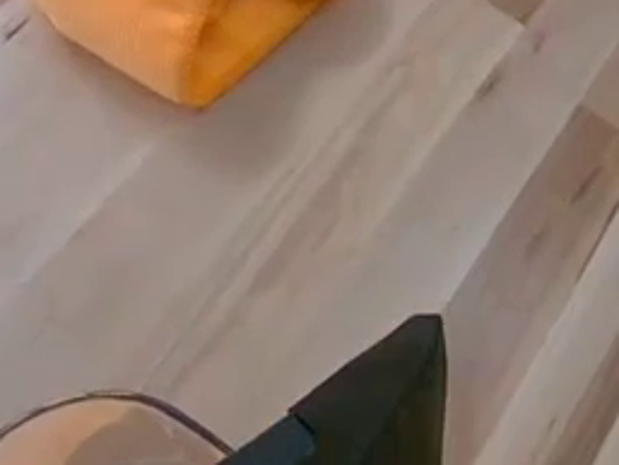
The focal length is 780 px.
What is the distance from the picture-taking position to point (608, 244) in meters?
0.344

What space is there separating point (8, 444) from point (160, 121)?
5.30 inches

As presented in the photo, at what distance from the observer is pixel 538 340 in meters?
0.326

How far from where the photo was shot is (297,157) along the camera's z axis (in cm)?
34.6

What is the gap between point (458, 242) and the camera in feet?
1.112

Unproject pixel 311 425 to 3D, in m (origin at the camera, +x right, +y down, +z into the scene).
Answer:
(0.000, 0.018, 0.074)

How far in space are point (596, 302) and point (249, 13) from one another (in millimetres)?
200

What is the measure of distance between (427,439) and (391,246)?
250 millimetres

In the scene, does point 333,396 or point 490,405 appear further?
point 490,405

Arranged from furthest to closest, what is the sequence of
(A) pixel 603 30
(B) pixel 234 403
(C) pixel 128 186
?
1. (A) pixel 603 30
2. (C) pixel 128 186
3. (B) pixel 234 403

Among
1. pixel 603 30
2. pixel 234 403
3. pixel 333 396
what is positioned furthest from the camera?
pixel 603 30

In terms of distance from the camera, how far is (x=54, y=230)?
1.076 ft

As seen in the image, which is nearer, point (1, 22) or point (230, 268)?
point (230, 268)

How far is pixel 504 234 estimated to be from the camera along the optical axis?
0.342m

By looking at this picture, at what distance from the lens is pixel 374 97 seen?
14.17 inches

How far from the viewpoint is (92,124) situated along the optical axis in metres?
0.344

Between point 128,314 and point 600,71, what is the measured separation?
247 millimetres

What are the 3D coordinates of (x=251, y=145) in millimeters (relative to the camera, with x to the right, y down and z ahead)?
(-23, -37, 347)

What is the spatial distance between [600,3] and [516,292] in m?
0.171

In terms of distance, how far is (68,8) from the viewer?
33.0 cm

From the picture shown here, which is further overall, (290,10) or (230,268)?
(290,10)

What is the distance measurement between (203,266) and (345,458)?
264 millimetres

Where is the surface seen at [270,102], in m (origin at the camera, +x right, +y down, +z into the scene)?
(-0.015, -0.057, 0.354)
